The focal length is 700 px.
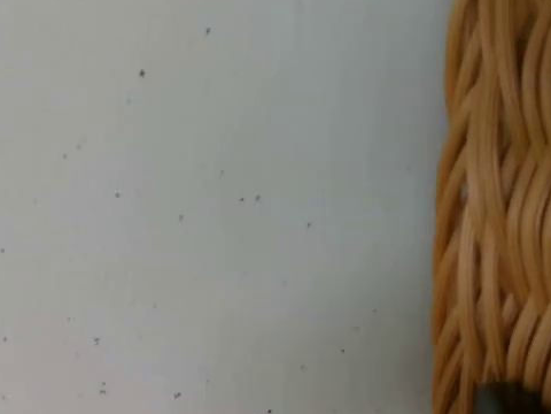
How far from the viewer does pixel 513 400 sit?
0.346 ft

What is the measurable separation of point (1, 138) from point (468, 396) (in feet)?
0.329

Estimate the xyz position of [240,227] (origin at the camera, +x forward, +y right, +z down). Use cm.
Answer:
(15.9, -0.8, 0.5)

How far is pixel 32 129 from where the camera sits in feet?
0.457

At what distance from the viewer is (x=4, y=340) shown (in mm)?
143

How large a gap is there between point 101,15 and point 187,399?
0.085m

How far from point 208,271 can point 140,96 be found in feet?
0.134

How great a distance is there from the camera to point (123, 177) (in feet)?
0.482

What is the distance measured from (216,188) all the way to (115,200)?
2.2cm

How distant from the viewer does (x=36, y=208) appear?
0.142 m

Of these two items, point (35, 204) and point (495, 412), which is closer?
point (495, 412)

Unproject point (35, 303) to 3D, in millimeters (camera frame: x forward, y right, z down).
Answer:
(144, -49, 19)

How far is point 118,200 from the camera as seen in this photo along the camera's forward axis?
0.483 ft

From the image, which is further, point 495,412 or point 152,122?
point 152,122

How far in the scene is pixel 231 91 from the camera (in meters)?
0.154

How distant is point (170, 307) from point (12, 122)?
1.97 inches

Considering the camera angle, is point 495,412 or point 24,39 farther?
point 24,39

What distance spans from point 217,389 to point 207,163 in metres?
0.053

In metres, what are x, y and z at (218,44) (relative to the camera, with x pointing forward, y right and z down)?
(0.151, -0.012, -0.034)

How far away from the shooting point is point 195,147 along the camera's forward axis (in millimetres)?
152

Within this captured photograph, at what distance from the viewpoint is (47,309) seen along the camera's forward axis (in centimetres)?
14.5
